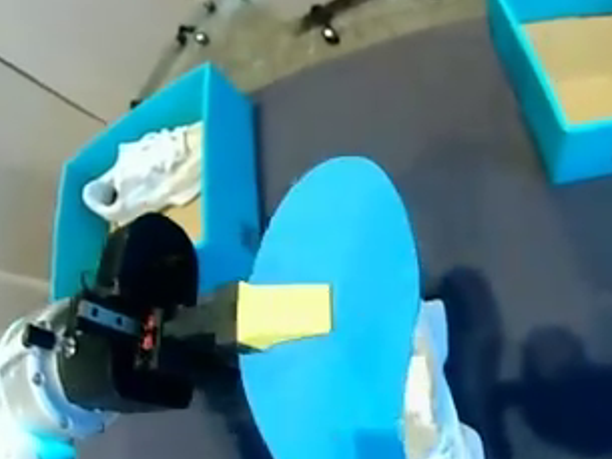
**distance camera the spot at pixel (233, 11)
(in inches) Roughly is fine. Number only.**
87

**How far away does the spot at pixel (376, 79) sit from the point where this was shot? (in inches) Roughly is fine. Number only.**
25

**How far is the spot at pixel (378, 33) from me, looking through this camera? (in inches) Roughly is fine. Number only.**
67

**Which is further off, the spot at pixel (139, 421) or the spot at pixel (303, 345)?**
spot at pixel (139, 421)

